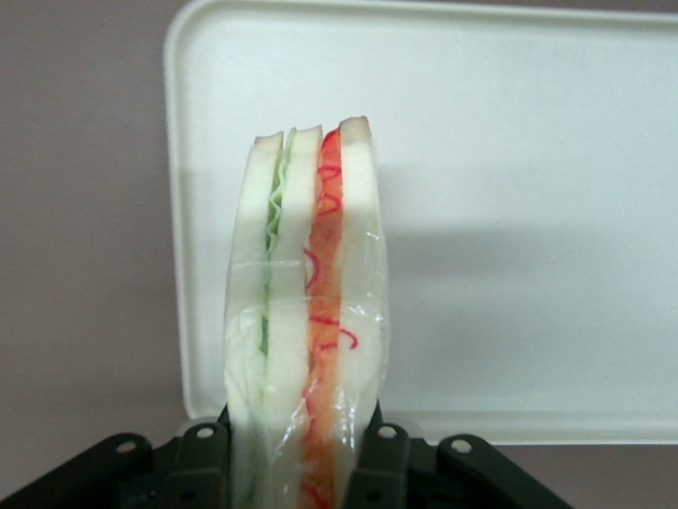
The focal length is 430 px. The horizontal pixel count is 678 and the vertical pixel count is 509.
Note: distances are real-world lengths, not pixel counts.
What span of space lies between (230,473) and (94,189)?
20.2 cm

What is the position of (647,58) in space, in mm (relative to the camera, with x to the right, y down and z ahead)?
(178, -113, 245)

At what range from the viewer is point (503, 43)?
0.240 metres

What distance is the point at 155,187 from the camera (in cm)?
25.1

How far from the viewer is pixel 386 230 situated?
0.258 meters

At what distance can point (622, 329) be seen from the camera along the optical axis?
28.1cm

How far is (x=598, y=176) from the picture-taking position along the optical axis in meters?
0.258

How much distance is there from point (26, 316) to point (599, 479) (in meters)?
0.408

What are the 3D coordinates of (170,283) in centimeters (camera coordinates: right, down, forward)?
(-10.5, 1.8, 26.4)

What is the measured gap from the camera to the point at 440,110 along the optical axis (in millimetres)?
245

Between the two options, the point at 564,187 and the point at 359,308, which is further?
the point at 564,187

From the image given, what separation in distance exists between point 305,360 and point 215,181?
16.4 cm

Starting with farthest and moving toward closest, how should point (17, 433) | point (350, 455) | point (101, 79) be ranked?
point (17, 433)
point (101, 79)
point (350, 455)

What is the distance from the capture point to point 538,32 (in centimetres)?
23.9

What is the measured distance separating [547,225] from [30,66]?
12.31 inches

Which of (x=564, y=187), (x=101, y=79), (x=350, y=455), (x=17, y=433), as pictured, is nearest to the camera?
(x=350, y=455)

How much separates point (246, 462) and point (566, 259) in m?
0.237

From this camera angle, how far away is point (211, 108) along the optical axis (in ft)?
0.786

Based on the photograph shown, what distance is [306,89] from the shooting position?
23.9 centimetres

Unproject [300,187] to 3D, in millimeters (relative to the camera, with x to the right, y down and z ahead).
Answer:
(-14, -24, 150)

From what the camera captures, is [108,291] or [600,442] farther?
[600,442]

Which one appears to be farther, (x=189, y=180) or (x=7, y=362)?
(x=7, y=362)

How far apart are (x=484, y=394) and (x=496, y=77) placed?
0.659 feet
